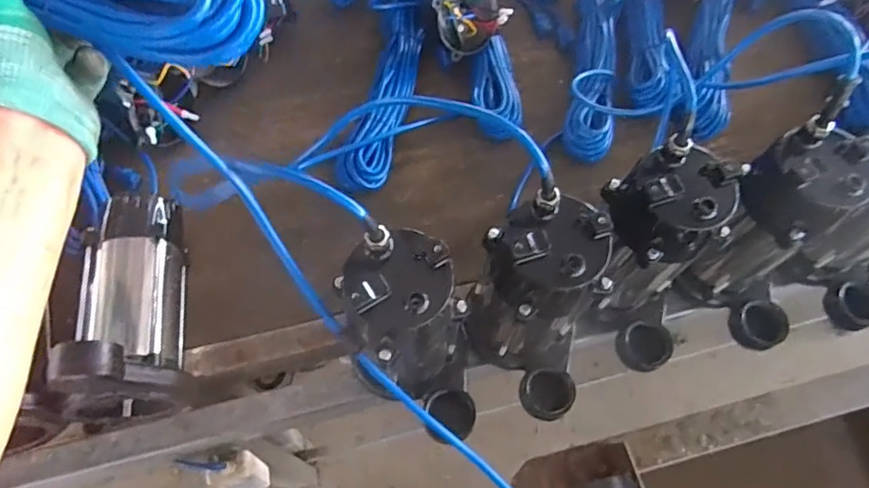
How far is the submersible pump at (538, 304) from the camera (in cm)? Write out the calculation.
Endpoints: (593, 206), (526, 412)
Real span ≈ 20.5 cm
Span in pixels = √((593 − 526)² + (412 − 206)²) = 217 px
Focal length ≈ 550 px
Distance = focal length × real span ÷ span in pixels = 550 × 20.5 ÷ 217 = 52.0 cm
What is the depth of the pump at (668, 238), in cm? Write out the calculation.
Endpoints: (719, 157), (623, 363)
Real span ≈ 22.7 cm
Span in pixels = √((719 − 623)² + (363 − 157)²) = 227 px
Distance = focal length × real span ÷ span in pixels = 550 × 22.7 ÷ 227 = 55.0 cm
